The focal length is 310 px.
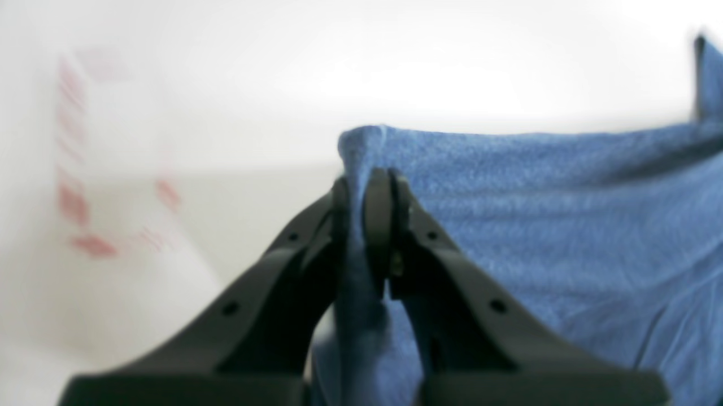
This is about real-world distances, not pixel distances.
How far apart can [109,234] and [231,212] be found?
103 mm

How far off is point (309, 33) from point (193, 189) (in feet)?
0.575

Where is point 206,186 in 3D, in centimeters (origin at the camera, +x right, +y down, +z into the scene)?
(-13.8, -1.7, 26.2)

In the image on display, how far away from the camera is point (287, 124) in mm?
271

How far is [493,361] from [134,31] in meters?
0.381

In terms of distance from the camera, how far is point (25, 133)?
0.892 feet

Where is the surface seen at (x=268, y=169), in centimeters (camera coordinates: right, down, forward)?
(-8.5, -3.2, 26.5)

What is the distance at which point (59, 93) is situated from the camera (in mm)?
276

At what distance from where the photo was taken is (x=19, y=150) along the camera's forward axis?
270 millimetres

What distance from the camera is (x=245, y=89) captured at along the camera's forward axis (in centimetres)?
27.4

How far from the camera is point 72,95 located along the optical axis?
276mm

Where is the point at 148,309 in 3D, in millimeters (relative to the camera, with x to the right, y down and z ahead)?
(-175, 83, 244)

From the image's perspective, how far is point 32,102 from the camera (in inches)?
10.85

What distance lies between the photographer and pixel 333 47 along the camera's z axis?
11.15 inches

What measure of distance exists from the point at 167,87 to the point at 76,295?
0.622 feet

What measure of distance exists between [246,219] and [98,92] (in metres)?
0.184

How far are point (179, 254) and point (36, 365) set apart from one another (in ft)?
0.437

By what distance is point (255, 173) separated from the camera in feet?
0.866
